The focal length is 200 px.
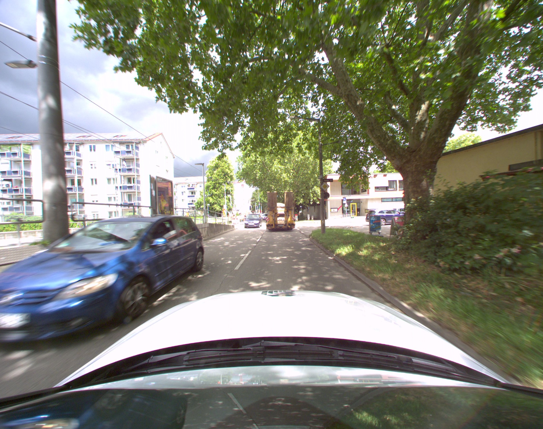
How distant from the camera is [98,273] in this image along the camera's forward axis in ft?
10.3

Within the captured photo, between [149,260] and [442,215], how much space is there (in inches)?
228

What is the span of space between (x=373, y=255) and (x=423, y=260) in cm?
114

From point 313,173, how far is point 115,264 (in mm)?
31374

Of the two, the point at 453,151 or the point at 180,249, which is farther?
the point at 453,151

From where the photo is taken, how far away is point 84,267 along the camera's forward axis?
10.3 ft

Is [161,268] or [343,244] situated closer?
[161,268]

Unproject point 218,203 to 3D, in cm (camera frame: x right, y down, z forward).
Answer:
(-1577, -269, 5662)

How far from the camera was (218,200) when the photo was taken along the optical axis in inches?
2186

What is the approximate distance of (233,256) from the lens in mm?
7423

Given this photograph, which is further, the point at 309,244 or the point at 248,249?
the point at 309,244

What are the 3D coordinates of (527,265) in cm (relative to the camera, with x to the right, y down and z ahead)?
(384, 79, 309)

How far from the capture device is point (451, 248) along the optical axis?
4125mm

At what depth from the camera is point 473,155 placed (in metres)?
9.50

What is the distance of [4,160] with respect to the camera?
3297 centimetres

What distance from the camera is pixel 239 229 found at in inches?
855

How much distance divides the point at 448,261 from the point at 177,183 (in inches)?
3282

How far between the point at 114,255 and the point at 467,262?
20.3 ft

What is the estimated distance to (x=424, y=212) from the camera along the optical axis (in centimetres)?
479

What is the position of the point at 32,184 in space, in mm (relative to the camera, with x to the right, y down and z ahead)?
(-39484, -4621, 33095)

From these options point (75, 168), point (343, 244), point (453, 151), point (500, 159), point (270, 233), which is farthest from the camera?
point (75, 168)

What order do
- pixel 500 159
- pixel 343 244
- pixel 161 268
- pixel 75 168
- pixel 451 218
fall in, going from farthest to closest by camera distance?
pixel 75 168 > pixel 500 159 > pixel 343 244 > pixel 451 218 > pixel 161 268

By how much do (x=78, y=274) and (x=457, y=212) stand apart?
22.3 ft
